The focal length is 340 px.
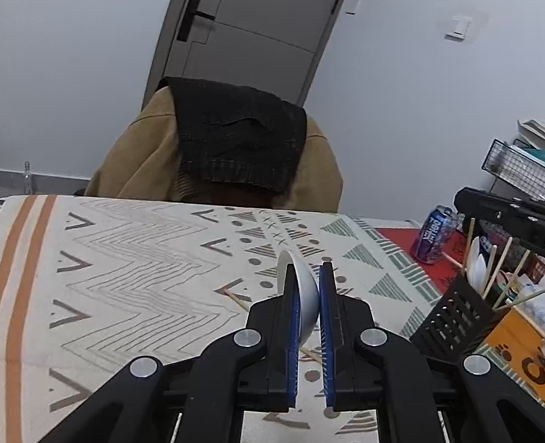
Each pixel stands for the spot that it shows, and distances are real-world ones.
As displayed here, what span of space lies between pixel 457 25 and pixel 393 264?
3.310 feet

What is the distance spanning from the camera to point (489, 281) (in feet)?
1.16

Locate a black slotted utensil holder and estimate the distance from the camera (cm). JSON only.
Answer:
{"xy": [459, 320], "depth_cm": 34.5}

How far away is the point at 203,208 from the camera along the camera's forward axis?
0.54m

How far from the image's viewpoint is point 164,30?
4.376ft

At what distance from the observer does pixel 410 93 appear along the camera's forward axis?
3.901 ft

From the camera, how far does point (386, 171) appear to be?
4.304ft

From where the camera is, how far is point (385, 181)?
1.32m

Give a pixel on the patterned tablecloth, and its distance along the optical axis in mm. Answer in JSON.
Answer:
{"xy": [116, 276], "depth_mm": 356}

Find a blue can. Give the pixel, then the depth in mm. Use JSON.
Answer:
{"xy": [438, 235], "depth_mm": 596}

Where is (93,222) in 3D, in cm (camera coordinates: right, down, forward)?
(-24.9, 0.7, 41.8)

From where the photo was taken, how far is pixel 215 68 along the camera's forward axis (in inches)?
61.17

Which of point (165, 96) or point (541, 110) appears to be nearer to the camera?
point (165, 96)

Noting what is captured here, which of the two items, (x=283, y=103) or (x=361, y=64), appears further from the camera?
(x=361, y=64)

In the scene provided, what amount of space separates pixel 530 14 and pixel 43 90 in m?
2.03

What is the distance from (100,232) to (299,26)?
1.61 meters

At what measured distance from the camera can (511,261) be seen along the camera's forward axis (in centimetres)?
71.2

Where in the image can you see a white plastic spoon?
[306,298]

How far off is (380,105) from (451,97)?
36.6 cm

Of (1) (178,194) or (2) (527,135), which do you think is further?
(2) (527,135)

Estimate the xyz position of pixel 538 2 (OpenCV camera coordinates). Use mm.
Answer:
(856, -696, 648)
